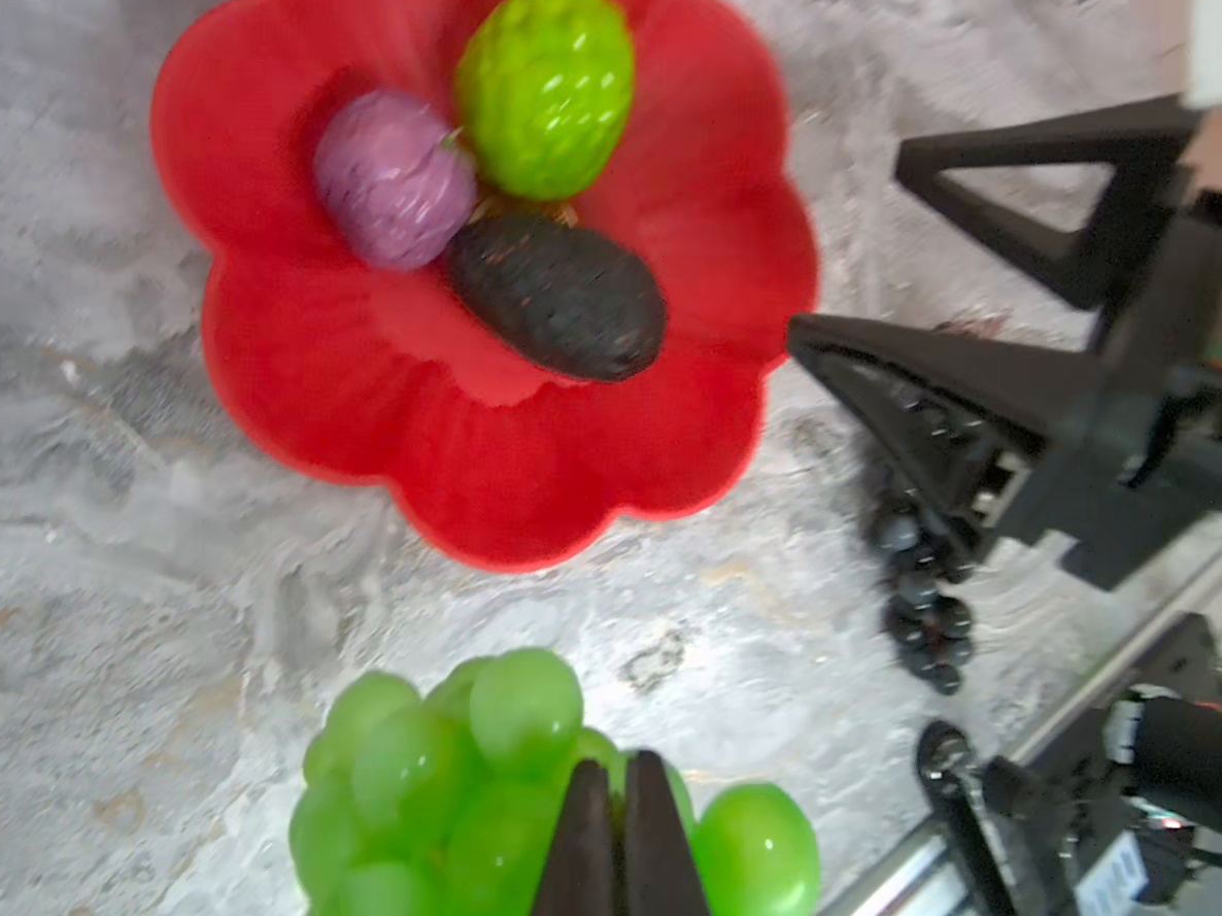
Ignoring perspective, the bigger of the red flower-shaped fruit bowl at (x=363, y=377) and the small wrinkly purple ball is the red flower-shaped fruit bowl.
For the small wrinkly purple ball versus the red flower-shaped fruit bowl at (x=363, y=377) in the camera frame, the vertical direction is up.
